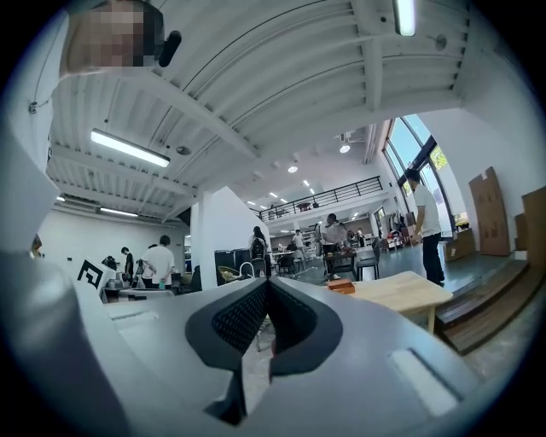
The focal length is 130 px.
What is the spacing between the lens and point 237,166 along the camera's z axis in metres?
2.197

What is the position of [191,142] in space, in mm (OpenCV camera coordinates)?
(-1183, -1094, 1578)

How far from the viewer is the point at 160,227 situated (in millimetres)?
4184

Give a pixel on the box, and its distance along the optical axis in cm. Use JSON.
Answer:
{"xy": [344, 288], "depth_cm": 106.9}

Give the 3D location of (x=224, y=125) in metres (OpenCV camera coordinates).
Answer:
(-0.597, -1.160, 1.396)

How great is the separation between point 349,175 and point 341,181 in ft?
1.807

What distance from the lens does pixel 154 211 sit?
10.997 feet

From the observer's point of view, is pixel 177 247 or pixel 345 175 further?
pixel 345 175

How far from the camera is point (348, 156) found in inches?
248.86

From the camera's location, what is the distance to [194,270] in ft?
8.272

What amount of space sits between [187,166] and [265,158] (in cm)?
146.3

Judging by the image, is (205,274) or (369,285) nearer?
(369,285)

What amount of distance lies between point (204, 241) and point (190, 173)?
55.47 inches

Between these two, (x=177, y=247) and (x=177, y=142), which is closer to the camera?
(x=177, y=142)

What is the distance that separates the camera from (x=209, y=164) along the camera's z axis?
2143 millimetres

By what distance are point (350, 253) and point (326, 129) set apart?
2059 mm

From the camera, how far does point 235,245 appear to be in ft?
12.565

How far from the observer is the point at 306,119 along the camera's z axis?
1525mm
